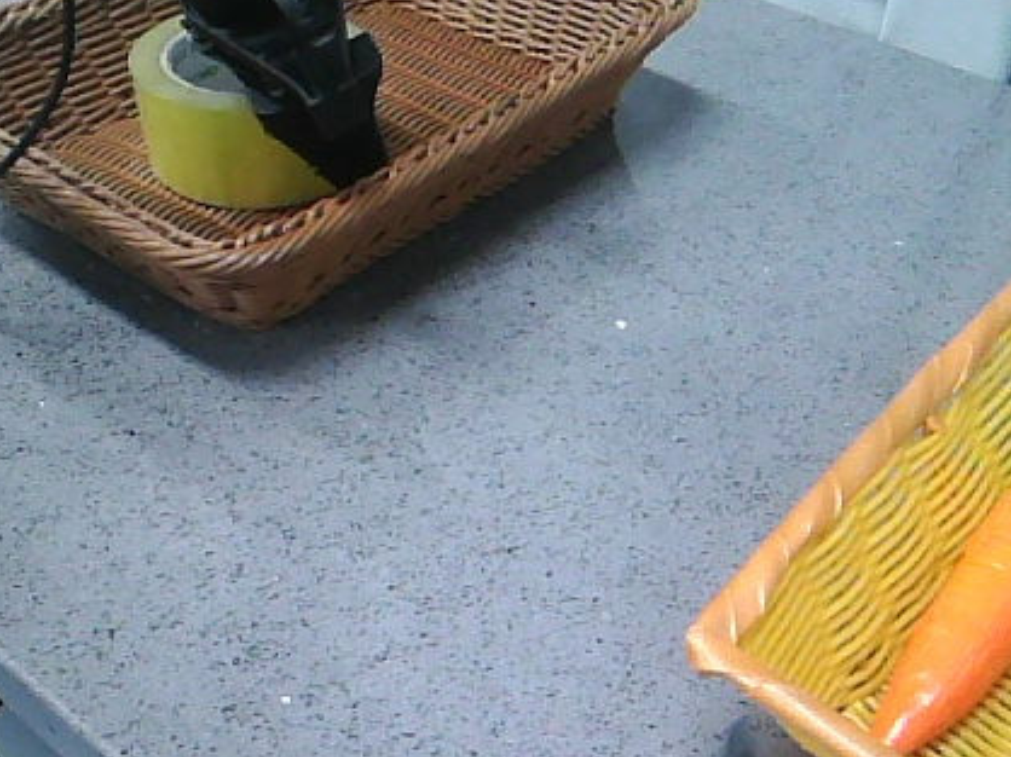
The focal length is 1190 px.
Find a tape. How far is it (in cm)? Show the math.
Location: (211, 151)
Edge pixels: (131, 51), (266, 206)
Apparent size = √((266 - 131)² + (206 - 51)²) = 206 px
Real size ≈ 9.3 cm
Depth = focal length × real size / apparent size = 1190 × 9.3 / 206 = 53.7 cm
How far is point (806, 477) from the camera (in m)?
0.465
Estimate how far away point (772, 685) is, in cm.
31.0
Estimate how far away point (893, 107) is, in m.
0.672
